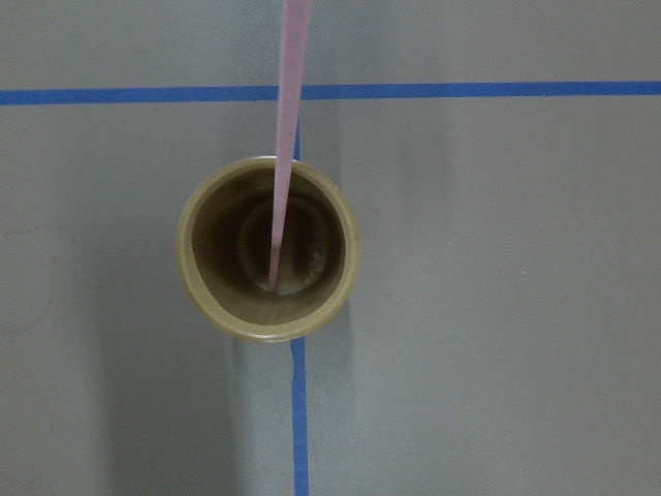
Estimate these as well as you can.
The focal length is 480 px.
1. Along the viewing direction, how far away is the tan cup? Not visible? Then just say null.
About 225 mm from the camera.
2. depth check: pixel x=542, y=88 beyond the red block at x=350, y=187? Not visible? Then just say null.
null
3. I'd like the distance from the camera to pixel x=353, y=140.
Close to 339 mm.
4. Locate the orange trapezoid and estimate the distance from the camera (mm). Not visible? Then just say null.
null
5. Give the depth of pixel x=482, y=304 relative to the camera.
Pixel x=482, y=304 sits about 346 mm away.
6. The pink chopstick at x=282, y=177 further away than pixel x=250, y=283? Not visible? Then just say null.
No.
